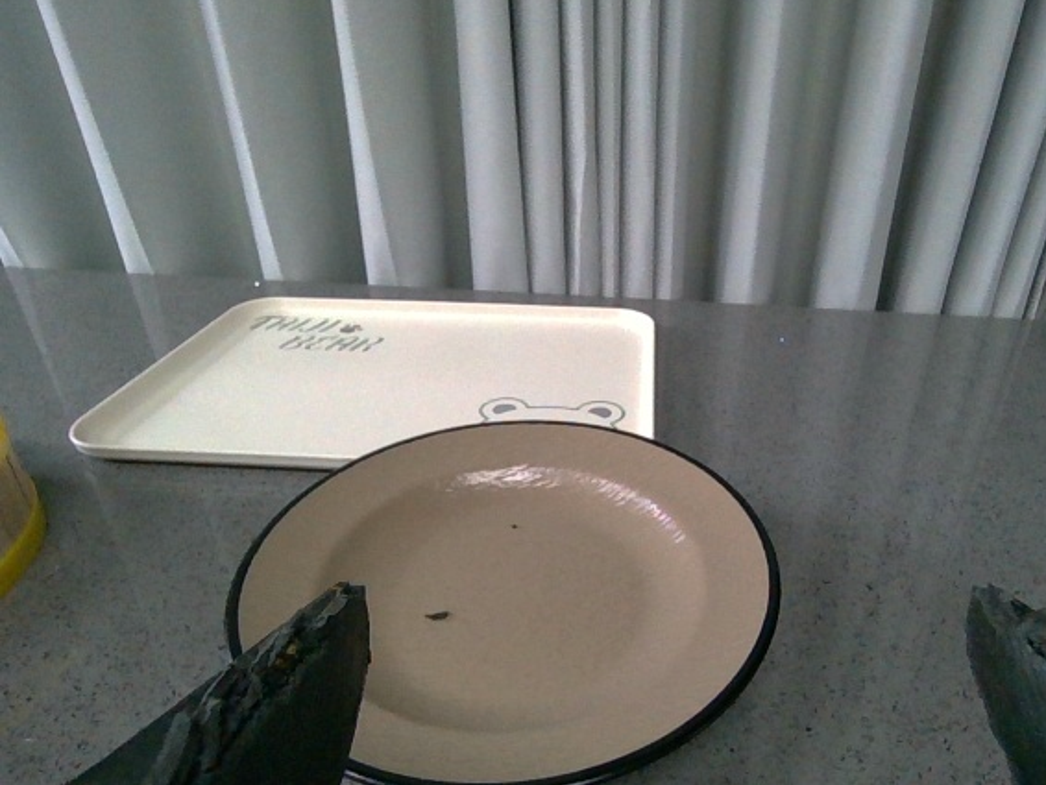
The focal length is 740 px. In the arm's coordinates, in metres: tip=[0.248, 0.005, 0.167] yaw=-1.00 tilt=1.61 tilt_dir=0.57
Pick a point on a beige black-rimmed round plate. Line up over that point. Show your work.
Beige black-rimmed round plate: at (573, 584)
Spot straight below the gripper: below the image
Offset right in the image ~ -0.022 m
Offset up in the image ~ 0.196 m
Image right, in the arm's axes = (cos(yaw), sin(yaw)) = (cos(-1.00), sin(-1.00)) = (0.540, -0.841)
Image up, in the arm's axes = (-sin(yaw), cos(yaw)) = (0.841, 0.540)
Move = offset right * image right + offset up * image up = -0.022 * (0.540, -0.841) + 0.196 * (0.841, 0.540) = (0.153, 0.124) m
Goal = tip + move = (0.248, 0.005) + (0.153, 0.124) = (0.401, 0.129) m
Distance to move = sqrt(0.153**2 + 0.124**2) = 0.197 m
Lined up before the move (within 0.02 m)? 0.197 >= 0.02, so no
